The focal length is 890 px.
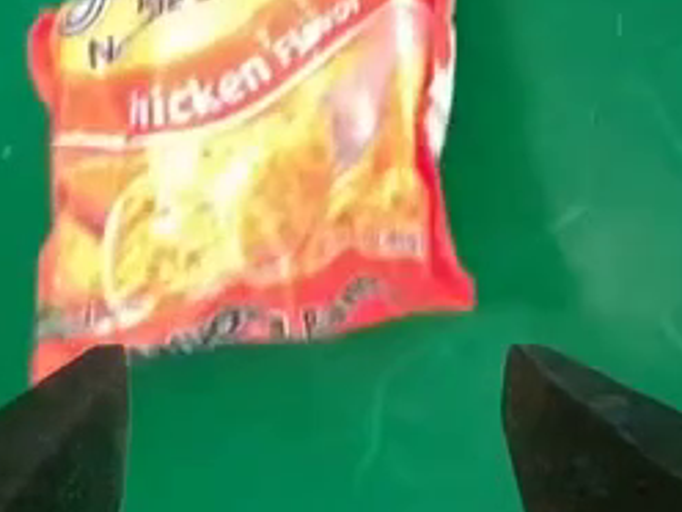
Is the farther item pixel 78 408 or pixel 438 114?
pixel 438 114

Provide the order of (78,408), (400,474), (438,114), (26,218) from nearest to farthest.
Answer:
(78,408) → (438,114) → (400,474) → (26,218)

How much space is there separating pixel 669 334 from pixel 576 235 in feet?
0.093

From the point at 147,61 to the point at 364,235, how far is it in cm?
7.5

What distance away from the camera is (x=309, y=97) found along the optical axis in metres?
0.199

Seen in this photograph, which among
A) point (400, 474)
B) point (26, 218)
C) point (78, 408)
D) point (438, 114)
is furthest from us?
point (26, 218)

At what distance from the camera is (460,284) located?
0.170 metres

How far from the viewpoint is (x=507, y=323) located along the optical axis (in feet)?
0.684

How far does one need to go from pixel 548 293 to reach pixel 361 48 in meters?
0.068

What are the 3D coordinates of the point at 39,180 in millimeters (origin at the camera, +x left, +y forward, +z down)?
(98, 283, -25)

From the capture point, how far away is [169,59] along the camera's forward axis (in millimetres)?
210

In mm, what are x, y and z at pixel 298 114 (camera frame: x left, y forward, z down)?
(10, 200, -32)

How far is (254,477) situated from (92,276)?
6.8 cm

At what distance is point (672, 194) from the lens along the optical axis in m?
0.195

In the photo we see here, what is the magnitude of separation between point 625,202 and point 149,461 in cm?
14.5

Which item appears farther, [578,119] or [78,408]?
[578,119]

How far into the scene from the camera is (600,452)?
3.37 inches

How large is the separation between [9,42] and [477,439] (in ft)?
0.664

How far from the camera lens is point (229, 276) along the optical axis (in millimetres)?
207

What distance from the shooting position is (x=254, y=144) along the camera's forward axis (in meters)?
0.204

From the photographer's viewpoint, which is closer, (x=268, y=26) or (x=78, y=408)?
(x=78, y=408)

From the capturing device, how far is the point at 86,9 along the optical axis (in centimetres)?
23.5

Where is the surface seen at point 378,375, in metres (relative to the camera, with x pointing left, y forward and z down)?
(-0.008, 0.222, 0.029)
